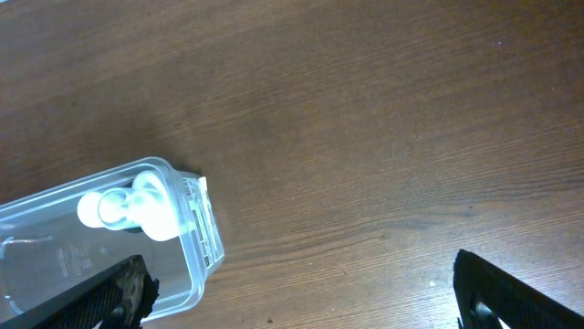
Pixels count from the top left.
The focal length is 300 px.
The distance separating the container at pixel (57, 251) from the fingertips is 16 in.
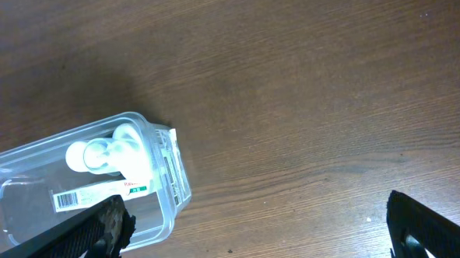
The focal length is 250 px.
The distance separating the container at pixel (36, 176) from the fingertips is 17 in.
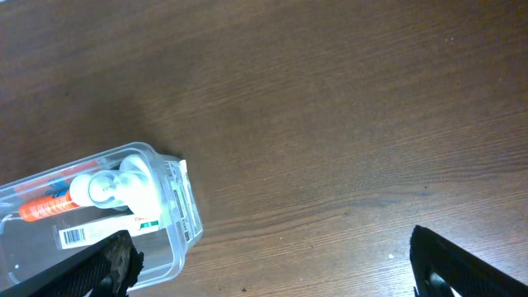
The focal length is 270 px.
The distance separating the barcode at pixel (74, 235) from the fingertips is 12 in.
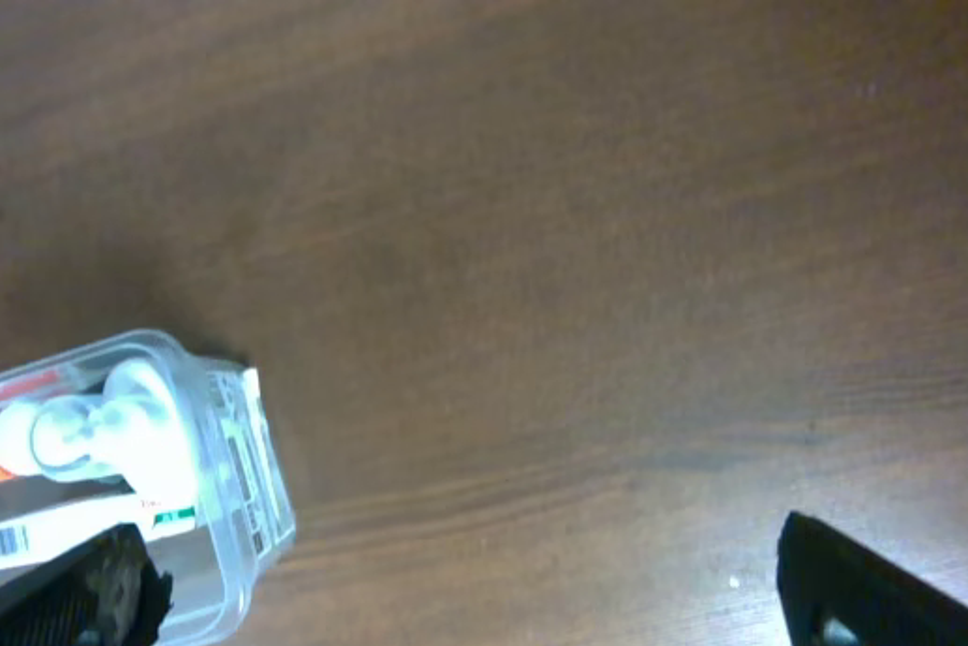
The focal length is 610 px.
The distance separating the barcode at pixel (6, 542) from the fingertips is 12 in.
